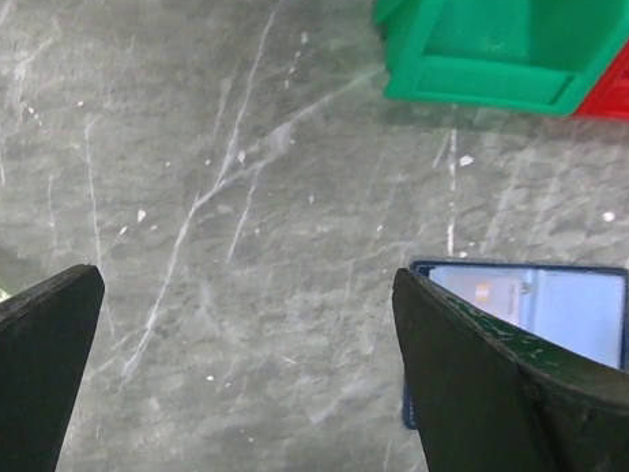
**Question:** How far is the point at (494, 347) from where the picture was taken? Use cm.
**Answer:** 9.3 centimeters

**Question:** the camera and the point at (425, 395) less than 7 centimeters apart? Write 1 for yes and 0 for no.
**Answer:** 0

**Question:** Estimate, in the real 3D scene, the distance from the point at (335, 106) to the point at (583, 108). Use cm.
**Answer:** 14.9 centimeters

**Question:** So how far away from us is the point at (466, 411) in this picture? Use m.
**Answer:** 0.106 meters

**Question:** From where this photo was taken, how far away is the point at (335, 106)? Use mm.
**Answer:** 326 millimeters

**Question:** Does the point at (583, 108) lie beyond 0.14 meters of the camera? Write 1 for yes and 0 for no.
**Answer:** 1

